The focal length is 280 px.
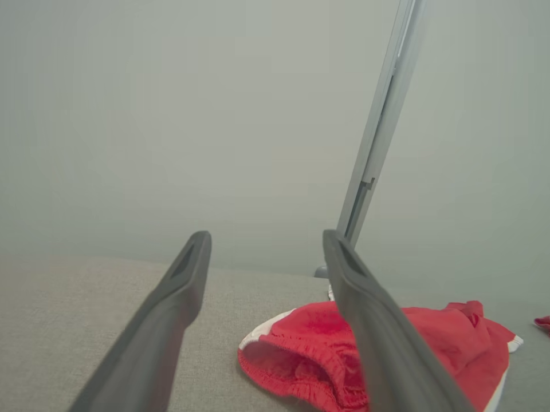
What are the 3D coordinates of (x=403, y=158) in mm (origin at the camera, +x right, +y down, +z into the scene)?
(318, -117, 709)

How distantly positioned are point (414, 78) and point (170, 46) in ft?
1.756

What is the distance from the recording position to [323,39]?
58.5 cm

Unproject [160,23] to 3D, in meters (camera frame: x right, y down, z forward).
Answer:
(-0.220, -0.353, 0.530)

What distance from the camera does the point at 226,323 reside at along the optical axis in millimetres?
319

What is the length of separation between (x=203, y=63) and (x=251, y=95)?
4.56 inches

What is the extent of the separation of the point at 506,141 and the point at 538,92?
0.134m

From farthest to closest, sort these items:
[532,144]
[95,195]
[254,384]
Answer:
[532,144], [95,195], [254,384]

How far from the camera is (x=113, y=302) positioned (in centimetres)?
31.9

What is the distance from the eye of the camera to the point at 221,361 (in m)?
0.267

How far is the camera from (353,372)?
242mm

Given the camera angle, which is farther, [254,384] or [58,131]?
[58,131]

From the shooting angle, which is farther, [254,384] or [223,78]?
[223,78]

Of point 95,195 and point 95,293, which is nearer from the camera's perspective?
point 95,293

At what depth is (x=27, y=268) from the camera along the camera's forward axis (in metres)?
0.361

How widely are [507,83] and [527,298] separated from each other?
2.245ft

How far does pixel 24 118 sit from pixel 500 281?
1.301 meters

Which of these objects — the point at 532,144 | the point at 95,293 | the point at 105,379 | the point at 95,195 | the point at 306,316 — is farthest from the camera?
the point at 532,144

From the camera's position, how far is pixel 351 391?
24.3cm

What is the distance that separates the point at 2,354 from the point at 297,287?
33.1 cm

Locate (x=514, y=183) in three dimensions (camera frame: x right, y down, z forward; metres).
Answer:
(0.643, -0.060, 0.755)

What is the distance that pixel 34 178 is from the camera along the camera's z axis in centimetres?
59.3

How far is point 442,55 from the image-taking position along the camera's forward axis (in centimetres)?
63.2
